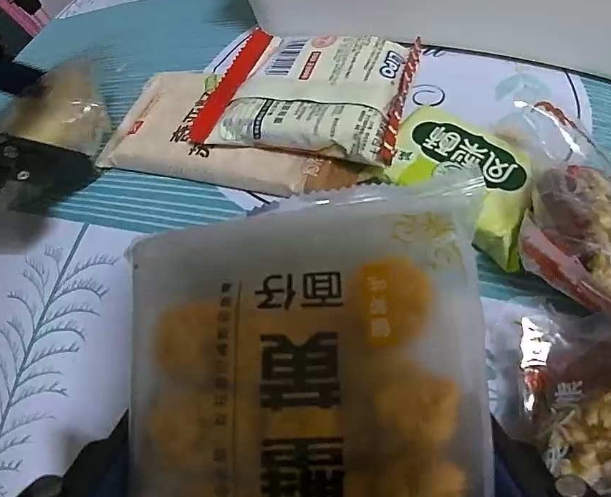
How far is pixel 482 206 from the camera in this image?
0.125 metres

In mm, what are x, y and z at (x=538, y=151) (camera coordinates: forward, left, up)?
(164, -98, 42)

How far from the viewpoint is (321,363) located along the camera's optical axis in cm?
8.4

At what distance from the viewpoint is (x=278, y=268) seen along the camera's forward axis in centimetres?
9.9

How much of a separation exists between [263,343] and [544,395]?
0.069 metres

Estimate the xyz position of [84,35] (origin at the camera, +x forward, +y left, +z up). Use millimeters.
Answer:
(317, 192, 190)

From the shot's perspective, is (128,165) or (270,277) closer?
(270,277)

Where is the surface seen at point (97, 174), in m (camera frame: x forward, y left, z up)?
(0.201, 0.105, 0.038)

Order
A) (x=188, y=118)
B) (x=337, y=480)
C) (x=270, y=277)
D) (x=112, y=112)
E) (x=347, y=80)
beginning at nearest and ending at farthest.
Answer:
(x=337, y=480), (x=270, y=277), (x=347, y=80), (x=188, y=118), (x=112, y=112)

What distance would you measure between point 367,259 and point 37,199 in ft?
0.644

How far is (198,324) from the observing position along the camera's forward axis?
96 mm

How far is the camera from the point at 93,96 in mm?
176

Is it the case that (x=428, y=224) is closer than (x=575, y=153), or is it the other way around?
(x=428, y=224)

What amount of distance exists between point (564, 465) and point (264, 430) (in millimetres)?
70

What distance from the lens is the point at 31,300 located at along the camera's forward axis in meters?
0.171

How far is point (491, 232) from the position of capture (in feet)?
0.429

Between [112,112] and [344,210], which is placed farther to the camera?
[112,112]

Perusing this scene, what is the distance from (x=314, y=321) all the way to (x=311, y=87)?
10.4 centimetres

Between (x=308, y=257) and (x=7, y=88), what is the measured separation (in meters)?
0.204

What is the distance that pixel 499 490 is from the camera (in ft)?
0.226

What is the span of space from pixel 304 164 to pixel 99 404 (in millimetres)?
116

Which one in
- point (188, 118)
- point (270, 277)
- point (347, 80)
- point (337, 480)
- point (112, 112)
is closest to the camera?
point (337, 480)

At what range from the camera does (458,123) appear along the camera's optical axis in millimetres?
154
